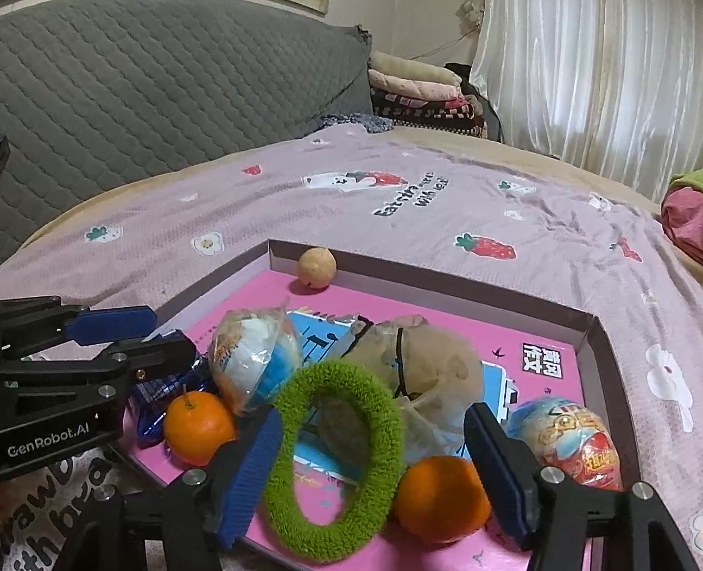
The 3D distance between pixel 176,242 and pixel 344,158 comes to 45.1 cm.
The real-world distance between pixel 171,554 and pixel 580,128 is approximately 287.4 cm.
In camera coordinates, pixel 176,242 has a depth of 34.7 cm.
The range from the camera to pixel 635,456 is 10.2 cm.
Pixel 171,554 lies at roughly 4.3 cm from the camera.
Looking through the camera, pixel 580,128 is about 190.7 cm away.
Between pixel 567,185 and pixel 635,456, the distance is 79.9 cm.
